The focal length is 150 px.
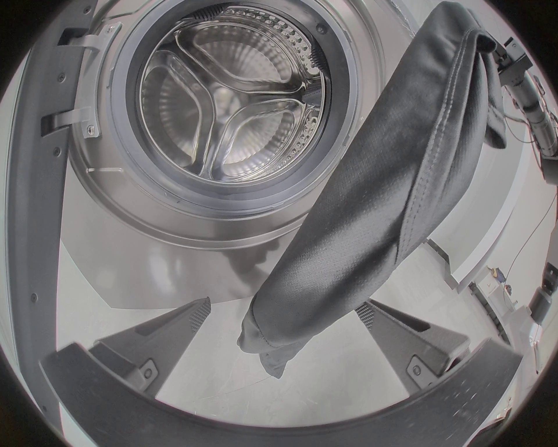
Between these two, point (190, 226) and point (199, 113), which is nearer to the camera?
point (190, 226)

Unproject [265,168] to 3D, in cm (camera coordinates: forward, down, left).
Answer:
(51.0, -19.1, 4.6)

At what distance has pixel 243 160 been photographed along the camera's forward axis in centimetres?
46.5

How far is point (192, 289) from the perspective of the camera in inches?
11.15

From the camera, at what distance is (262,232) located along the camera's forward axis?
267 mm

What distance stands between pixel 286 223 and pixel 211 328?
12.96 inches

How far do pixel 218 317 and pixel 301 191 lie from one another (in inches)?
14.91

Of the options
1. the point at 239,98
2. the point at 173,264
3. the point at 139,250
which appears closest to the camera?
the point at 139,250

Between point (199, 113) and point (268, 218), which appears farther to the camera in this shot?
point (199, 113)

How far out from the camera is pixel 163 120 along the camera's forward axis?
281 mm

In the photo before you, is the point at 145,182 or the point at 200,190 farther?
the point at 200,190

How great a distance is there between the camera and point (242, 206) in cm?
22.0

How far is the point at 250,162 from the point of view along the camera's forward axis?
1.571 ft

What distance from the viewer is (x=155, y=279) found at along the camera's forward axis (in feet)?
0.735

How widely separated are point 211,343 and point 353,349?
1.383ft

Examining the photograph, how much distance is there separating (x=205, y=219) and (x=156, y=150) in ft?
0.418

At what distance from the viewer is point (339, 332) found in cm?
40.5

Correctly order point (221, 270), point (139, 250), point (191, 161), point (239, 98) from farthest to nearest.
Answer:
point (191, 161) > point (239, 98) > point (221, 270) > point (139, 250)

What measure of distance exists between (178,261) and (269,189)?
19.7 cm

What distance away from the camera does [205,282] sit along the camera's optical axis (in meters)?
0.284

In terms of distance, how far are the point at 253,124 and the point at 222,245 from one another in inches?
14.61

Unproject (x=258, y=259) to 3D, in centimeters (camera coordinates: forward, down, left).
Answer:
(30.7, 7.4, 4.2)

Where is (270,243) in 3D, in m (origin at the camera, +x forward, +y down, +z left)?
(0.292, 0.038, 0.015)
